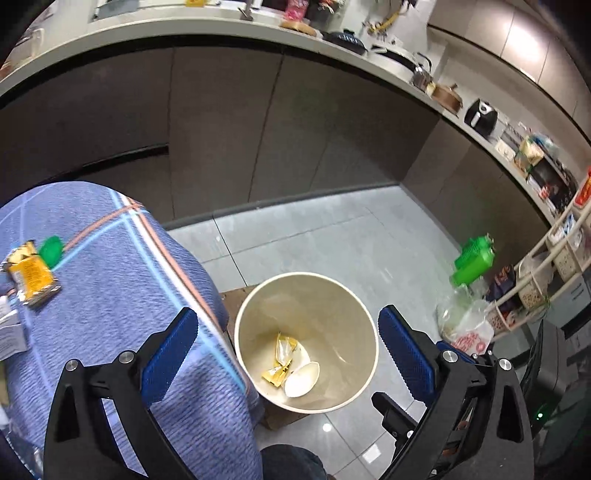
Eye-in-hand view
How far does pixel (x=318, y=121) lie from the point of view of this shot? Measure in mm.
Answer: The depth is 811 millimeters.
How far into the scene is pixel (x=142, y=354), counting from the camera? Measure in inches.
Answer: It's about 2.5 inches away.
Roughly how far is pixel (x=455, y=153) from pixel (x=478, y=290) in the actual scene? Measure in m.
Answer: roughly 0.960 meters
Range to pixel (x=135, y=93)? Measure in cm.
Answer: Looks like 38.6 centimeters.
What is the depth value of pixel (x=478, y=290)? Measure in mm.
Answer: Roughly 1100 millimeters.
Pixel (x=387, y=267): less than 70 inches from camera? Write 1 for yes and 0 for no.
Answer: 1
